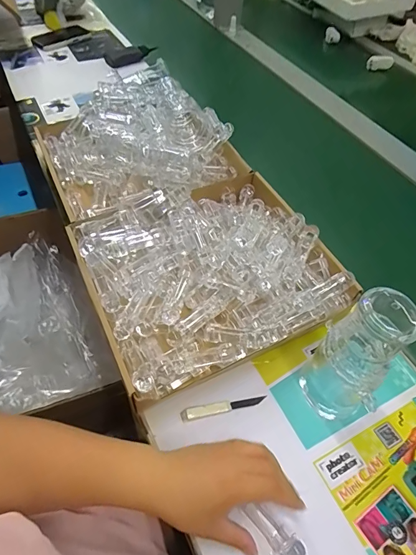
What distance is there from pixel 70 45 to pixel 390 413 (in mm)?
1169

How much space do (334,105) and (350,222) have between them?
0.372m

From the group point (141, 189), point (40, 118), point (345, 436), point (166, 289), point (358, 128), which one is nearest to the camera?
point (345, 436)

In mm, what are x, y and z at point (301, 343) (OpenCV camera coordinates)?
(123, 87, 485)

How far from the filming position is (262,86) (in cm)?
107.3

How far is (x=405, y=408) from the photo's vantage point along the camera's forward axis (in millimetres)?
438

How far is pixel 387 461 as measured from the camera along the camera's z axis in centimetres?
40.3

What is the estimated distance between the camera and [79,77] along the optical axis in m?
0.972

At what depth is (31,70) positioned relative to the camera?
0.932 metres

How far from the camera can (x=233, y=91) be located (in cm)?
109.2

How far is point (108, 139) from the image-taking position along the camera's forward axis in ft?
1.938

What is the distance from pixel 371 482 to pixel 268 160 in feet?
3.371

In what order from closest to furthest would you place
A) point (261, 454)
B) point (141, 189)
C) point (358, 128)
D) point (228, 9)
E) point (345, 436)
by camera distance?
point (261, 454) → point (345, 436) → point (141, 189) → point (358, 128) → point (228, 9)

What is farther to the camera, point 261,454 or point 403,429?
point 403,429

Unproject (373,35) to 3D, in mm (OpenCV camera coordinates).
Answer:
(541, -787, 1197)

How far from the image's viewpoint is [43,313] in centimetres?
67.6

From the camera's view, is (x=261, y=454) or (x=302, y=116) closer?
(x=261, y=454)

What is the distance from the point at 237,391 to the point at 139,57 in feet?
2.983

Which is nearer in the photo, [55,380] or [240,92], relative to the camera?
[55,380]

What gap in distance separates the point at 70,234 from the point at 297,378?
0.357 metres

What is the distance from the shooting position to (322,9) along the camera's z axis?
1.207 metres

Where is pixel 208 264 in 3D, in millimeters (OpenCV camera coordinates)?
(0, -18, 504)

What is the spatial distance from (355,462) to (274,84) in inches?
39.51
